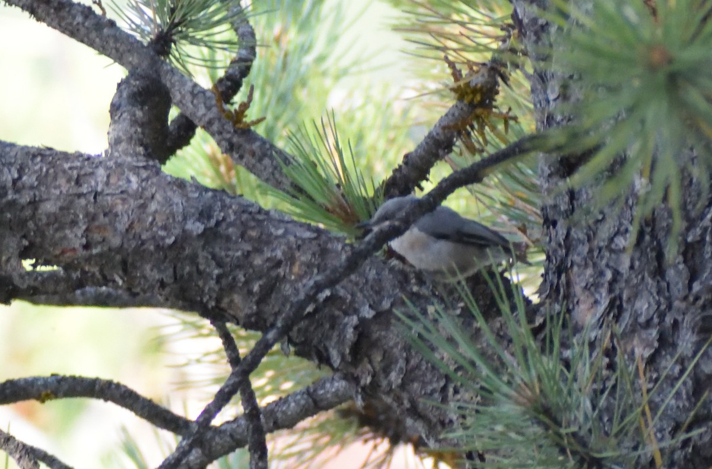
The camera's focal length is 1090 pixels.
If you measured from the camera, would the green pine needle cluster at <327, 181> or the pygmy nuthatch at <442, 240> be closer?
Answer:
Looks like the green pine needle cluster.
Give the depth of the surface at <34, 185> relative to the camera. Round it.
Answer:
Roughly 51 centimetres.
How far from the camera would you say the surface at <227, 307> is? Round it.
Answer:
The depth is 51 centimetres.
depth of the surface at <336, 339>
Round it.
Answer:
Somewhere near 50 centimetres.
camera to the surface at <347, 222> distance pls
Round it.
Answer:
It's 57 centimetres away.
